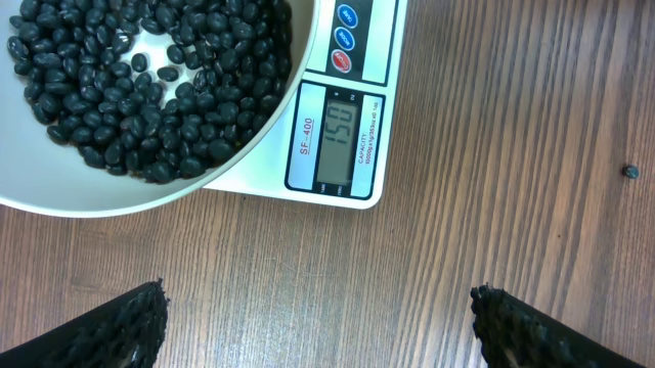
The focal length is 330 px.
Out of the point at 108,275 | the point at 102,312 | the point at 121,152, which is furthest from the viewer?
the point at 108,275

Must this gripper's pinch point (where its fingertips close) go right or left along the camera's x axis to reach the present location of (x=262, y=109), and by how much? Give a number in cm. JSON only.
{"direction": "left", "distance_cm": 3.3}

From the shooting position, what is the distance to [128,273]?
0.709 ft

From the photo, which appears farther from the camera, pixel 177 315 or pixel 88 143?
pixel 177 315

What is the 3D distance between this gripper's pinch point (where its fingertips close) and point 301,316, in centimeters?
13.7

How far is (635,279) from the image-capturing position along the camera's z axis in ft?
0.762

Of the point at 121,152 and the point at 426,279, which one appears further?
the point at 426,279

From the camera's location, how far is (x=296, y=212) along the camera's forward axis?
220 mm

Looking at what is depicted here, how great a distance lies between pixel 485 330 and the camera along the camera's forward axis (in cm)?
9.7

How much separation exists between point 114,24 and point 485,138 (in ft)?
0.759

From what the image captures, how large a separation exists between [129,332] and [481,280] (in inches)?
8.44

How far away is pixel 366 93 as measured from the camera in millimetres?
207

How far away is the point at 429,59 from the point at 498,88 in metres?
0.052

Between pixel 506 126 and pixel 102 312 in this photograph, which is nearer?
pixel 102 312

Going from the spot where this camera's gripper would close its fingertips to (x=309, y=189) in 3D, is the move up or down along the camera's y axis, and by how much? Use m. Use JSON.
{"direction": "up", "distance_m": 0.031}

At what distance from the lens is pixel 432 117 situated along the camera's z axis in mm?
224

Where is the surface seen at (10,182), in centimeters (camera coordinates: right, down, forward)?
(-12.0, -0.1, 12.4)

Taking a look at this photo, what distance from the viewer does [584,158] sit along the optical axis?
23.0 centimetres

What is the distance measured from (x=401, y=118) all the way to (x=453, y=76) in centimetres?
4.6

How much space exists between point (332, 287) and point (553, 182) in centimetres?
16.9

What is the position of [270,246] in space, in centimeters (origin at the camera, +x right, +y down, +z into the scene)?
(-3.9, 4.1, 21.9)

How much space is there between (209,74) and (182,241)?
4.35 inches

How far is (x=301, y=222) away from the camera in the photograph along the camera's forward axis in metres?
0.220

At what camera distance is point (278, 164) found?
0.656ft

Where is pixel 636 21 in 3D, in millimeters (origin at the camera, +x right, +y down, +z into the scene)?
(215, -115, 232)

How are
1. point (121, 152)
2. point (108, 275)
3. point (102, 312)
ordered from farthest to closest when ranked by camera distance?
point (108, 275) > point (121, 152) > point (102, 312)

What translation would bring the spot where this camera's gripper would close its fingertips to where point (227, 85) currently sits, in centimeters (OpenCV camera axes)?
(-5.2, -8.6, 7.7)
